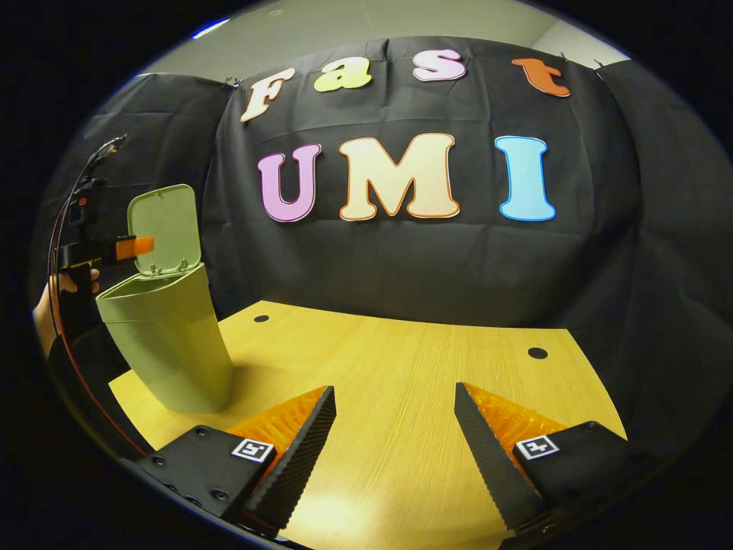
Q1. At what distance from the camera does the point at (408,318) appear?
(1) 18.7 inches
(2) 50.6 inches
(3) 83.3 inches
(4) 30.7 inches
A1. (4) 30.7 inches

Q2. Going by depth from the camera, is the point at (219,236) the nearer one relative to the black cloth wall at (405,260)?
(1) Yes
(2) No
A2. (2) No

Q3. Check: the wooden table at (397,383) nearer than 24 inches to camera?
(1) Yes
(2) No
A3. (1) Yes

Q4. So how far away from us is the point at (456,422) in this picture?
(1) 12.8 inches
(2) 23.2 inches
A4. (1) 12.8 inches

